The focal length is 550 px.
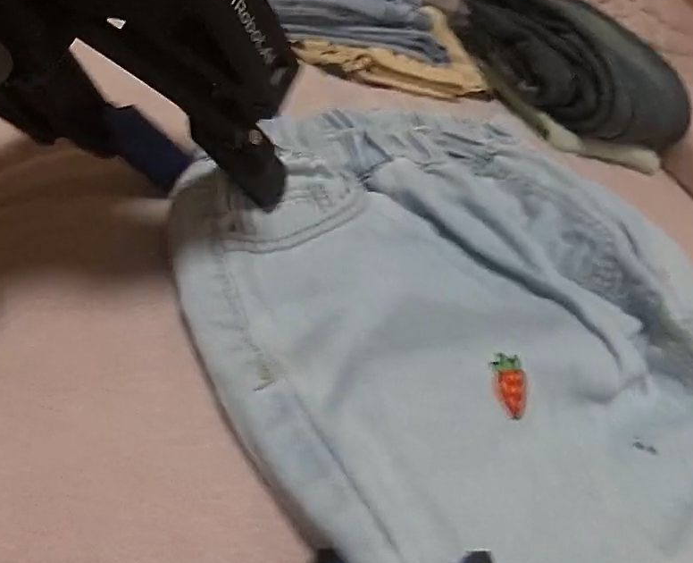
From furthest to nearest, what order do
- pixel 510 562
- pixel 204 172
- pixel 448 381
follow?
pixel 204 172 > pixel 448 381 > pixel 510 562

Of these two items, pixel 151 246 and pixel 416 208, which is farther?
pixel 416 208

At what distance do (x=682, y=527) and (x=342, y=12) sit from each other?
40.5cm

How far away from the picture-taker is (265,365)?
0.137 meters

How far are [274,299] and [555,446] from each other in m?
0.093

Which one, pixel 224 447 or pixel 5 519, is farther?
pixel 224 447

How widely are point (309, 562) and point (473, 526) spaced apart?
0.042m

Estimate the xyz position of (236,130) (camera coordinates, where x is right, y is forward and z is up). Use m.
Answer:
(-0.033, 0.158, 0.046)

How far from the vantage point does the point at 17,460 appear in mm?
100

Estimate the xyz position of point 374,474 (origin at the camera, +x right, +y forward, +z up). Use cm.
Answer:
(0.6, 11.9, -4.4)

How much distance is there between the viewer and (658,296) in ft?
0.679

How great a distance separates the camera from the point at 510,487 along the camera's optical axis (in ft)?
0.426

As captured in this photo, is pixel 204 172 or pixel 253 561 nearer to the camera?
pixel 253 561

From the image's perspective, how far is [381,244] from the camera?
197mm

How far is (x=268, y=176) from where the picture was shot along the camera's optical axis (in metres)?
0.181

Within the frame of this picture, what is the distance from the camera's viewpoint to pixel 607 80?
415 mm

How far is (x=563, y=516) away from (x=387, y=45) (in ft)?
1.262

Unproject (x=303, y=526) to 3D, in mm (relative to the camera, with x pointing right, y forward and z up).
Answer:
(-10, 111, -53)

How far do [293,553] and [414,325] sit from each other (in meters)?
0.082

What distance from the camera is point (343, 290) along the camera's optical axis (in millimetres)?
172

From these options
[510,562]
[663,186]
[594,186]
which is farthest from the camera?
[663,186]

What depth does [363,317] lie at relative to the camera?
0.536 ft

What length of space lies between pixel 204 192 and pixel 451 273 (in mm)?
91
